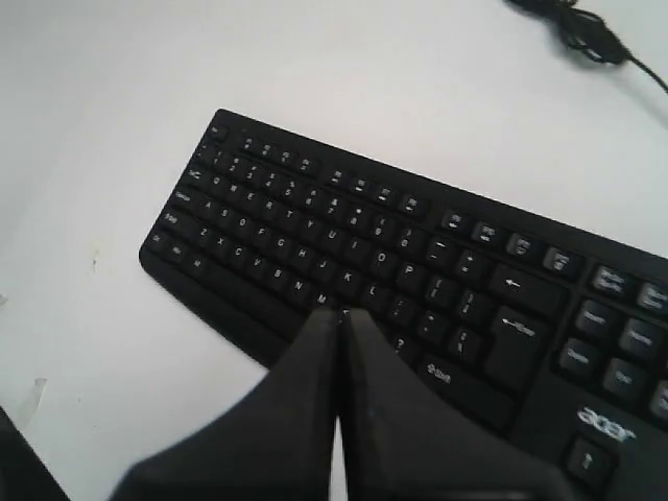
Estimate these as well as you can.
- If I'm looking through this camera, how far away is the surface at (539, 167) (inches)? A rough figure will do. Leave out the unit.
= 12
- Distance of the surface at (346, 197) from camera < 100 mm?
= no
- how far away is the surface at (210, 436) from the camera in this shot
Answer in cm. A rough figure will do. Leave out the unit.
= 6
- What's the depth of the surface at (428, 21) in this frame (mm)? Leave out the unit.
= 374
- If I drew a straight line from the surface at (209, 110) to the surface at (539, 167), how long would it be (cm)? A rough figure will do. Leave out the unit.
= 28
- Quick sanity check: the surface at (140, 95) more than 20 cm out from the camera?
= yes
